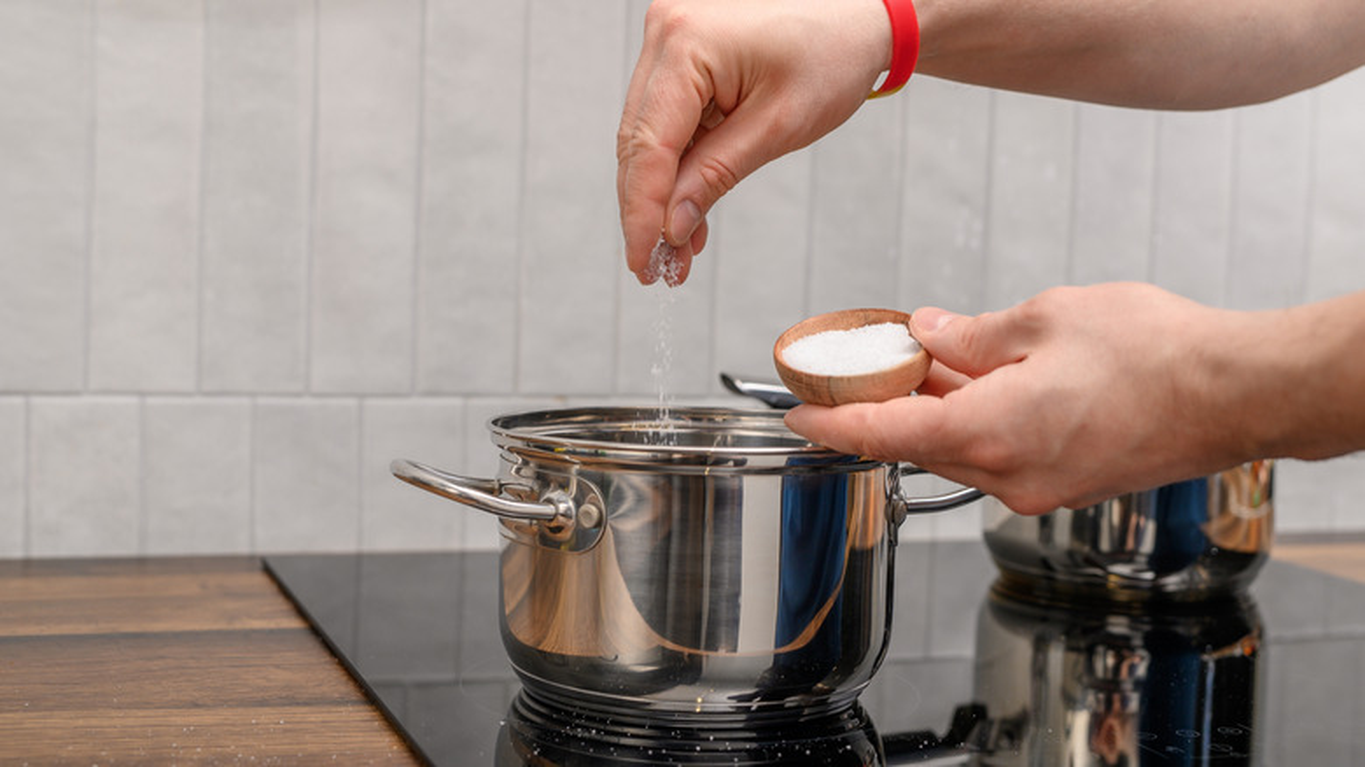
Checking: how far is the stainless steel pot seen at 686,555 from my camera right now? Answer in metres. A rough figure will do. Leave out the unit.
0.92
